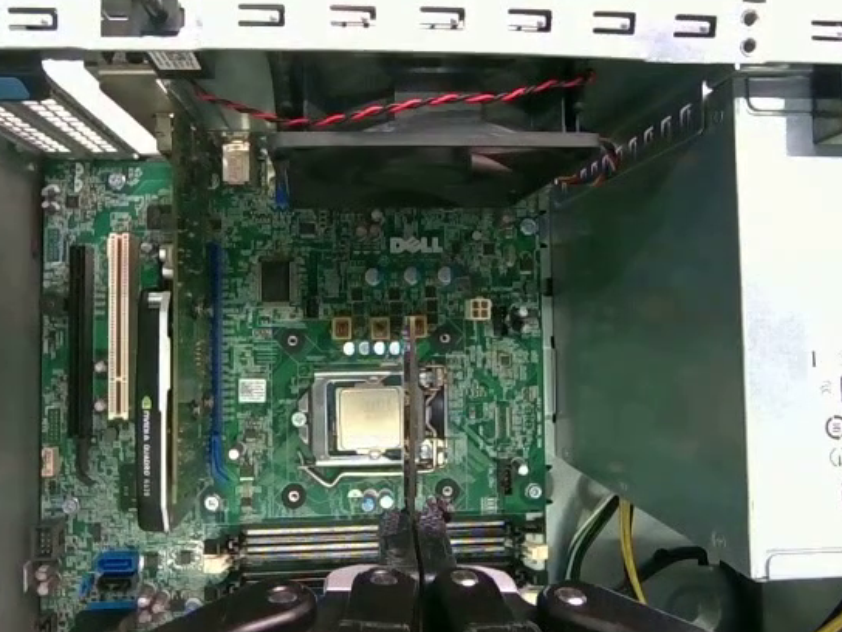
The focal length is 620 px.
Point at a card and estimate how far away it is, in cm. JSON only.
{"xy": [152, 395], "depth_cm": 22.7}
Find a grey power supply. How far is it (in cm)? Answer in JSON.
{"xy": [700, 318], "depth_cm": 19.0}
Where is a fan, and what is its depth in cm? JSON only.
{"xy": [423, 161], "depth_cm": 19.2}
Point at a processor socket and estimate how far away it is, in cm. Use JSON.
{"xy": [369, 420], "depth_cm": 29.7}
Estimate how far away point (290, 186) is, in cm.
20.9
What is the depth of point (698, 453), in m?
0.190
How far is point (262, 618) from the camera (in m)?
0.102
